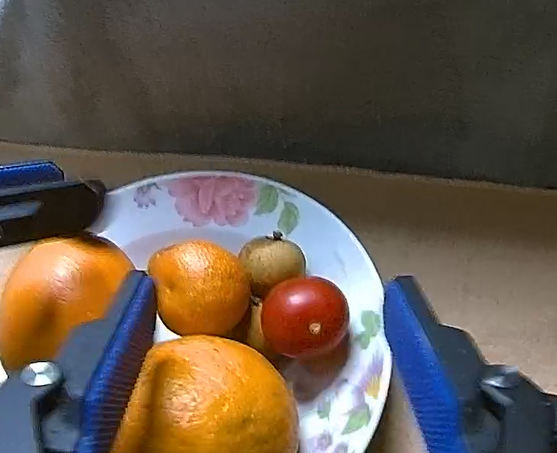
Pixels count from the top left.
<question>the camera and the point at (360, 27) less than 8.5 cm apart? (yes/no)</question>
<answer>No</answer>
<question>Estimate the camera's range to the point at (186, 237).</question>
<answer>Roughly 22.6 cm</answer>
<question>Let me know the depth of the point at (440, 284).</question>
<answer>Roughly 19.5 cm</answer>
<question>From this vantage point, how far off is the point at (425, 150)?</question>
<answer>Roughly 21.0 cm</answer>
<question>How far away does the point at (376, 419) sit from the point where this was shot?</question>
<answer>Roughly 14.2 cm</answer>
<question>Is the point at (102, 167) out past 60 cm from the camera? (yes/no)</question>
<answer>No</answer>
